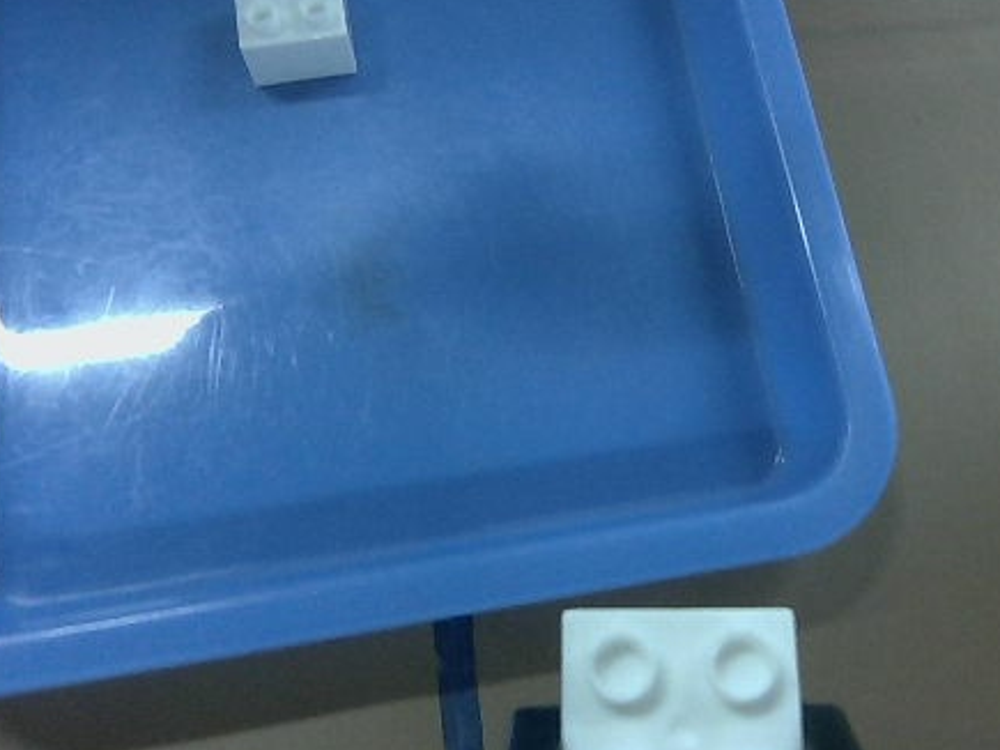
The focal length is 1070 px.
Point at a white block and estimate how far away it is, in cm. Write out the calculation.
Pixel: (681, 700)
Edges: (562, 736), (801, 736)
Apparent size = 801 - 562 = 239 px
Physical size ≈ 3.2 cm
Distance = focal length × physical size / apparent size = 1070 × 3.2 / 239 = 14.3 cm
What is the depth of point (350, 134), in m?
0.33
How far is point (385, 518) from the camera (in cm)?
29.2
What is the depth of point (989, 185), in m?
0.34
